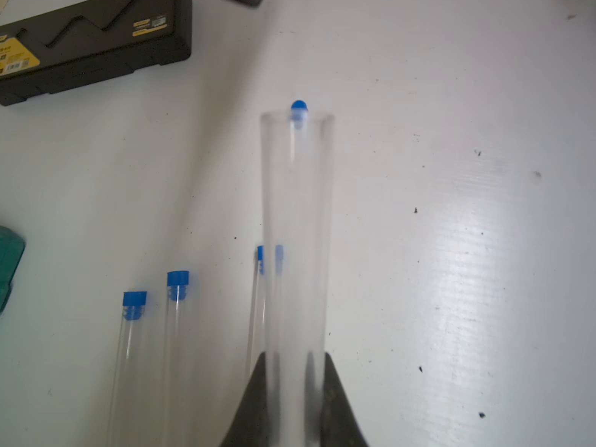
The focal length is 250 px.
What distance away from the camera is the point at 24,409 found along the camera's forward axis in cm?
19.9

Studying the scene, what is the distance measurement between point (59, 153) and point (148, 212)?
0.13 m

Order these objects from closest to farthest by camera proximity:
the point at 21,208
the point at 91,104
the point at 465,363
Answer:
the point at 465,363, the point at 21,208, the point at 91,104

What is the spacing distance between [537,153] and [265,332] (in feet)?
0.78

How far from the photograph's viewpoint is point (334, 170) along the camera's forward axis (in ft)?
0.70

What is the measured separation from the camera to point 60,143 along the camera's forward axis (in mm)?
267

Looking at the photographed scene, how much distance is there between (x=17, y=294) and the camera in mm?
227

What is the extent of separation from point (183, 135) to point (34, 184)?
166mm

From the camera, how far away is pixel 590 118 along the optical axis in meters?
0.19

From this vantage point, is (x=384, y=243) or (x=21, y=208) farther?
(x=21, y=208)

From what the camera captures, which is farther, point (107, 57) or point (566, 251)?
point (107, 57)

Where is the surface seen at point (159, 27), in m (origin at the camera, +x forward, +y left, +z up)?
(0.252, 0.139, 0.184)

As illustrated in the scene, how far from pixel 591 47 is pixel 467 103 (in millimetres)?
105

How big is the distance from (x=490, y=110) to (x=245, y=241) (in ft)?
0.72

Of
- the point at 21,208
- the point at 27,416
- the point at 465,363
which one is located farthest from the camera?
the point at 21,208

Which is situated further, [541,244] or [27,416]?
[27,416]

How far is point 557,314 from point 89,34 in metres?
0.47

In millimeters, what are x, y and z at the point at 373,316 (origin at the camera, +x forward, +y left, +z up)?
(180, -53, -61)

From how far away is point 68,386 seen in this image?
0.20m

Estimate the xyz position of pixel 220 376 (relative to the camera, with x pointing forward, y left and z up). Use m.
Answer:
(0.185, 0.056, -0.104)

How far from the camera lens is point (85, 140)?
262mm

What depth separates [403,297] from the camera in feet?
0.59

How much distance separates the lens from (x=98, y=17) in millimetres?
271
